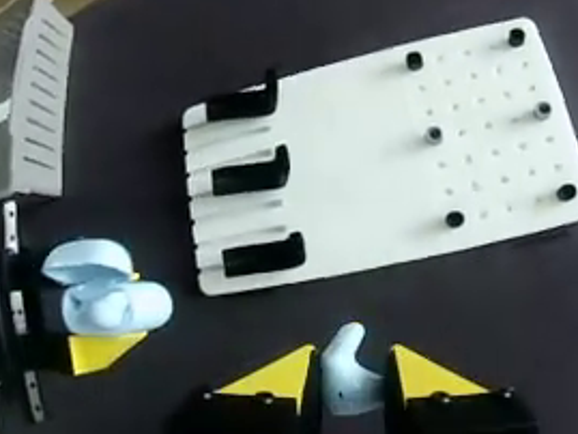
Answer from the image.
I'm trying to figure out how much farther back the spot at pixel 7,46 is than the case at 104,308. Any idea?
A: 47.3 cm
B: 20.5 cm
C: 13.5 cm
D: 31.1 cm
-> D
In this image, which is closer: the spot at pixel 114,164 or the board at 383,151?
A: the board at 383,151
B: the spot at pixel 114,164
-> A
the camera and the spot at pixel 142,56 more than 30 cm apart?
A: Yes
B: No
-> A
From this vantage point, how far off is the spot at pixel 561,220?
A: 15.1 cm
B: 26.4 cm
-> B
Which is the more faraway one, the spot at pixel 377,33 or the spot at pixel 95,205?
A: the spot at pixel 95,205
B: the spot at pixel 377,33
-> A
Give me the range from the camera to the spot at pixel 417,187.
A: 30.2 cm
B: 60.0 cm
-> A
